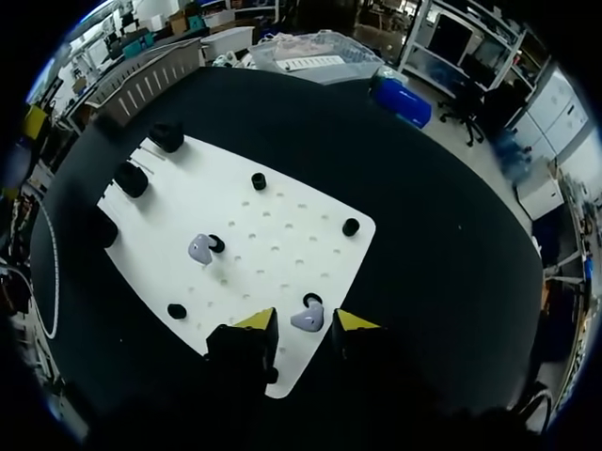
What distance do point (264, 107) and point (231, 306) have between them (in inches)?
8.79

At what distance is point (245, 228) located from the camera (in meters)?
0.145

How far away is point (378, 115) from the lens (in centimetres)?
21.4

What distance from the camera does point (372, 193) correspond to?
0.558 feet

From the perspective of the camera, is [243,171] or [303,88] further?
[303,88]

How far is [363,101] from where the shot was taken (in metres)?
0.222

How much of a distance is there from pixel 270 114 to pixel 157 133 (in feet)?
0.431

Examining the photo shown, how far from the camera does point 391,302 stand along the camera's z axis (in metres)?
0.139

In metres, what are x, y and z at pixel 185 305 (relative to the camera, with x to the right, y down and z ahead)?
(-0.090, 0.053, 0.123)

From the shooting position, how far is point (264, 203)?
0.499 ft

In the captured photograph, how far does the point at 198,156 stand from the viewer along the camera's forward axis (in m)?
0.166

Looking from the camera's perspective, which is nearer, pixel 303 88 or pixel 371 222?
pixel 371 222

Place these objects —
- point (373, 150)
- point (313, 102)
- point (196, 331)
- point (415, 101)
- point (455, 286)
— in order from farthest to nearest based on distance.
1. point (415, 101)
2. point (313, 102)
3. point (373, 150)
4. point (455, 286)
5. point (196, 331)

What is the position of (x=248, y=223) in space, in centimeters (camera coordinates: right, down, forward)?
(-4.3, -1.0, 14.6)

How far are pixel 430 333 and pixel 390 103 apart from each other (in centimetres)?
114.5

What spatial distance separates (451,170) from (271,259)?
0.239 m

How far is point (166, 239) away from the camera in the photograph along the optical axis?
138 mm

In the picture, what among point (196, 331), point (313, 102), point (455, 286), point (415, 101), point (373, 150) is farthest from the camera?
point (415, 101)

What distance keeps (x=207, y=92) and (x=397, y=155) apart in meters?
0.290

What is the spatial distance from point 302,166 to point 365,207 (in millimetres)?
68

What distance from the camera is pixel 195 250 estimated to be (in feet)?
0.343

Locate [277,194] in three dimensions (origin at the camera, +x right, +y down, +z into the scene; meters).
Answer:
(-0.022, -0.033, 0.155)

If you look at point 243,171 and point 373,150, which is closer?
point 243,171
